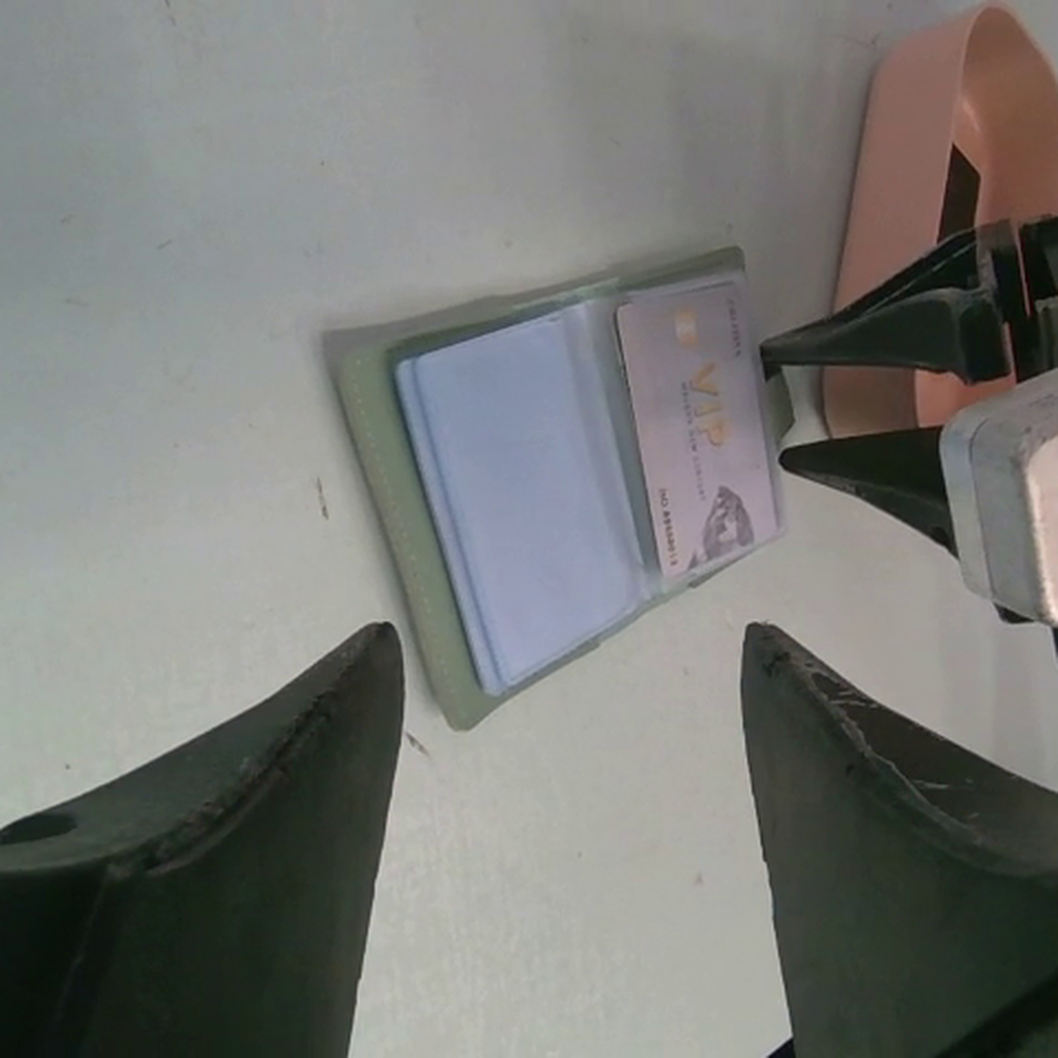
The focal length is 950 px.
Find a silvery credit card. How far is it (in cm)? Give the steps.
Position in the image: (688, 353)
Endpoints: (678, 288), (726, 560)
Size in the image = √((726 − 678)² + (560 − 288)²) = 276 px
True size ≈ 8.9 cm
Distance from the camera = focal length × true size ÷ size in the image = 950 × 8.9 ÷ 276 = 30.6 cm
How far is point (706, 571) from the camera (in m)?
0.315
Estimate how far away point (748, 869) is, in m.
0.352
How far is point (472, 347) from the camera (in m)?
0.251
